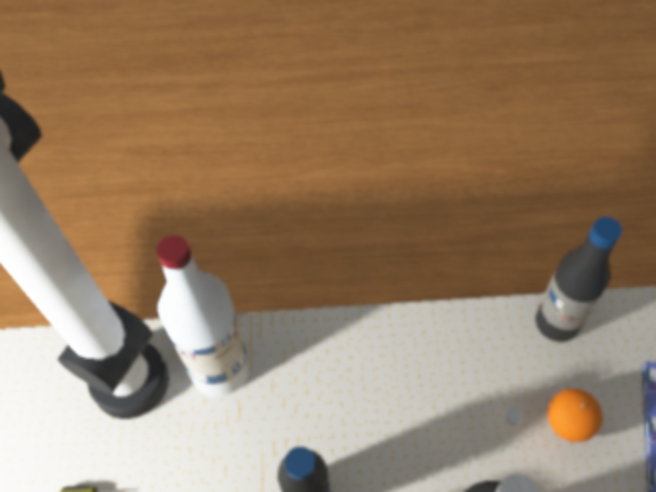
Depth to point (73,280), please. Around 694 mm
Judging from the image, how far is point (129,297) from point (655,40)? Around 1704 mm
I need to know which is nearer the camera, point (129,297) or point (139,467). Point (139,467)
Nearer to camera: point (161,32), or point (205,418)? Point (205,418)
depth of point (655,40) Around 2206 mm
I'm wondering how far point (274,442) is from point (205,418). Around 91 mm
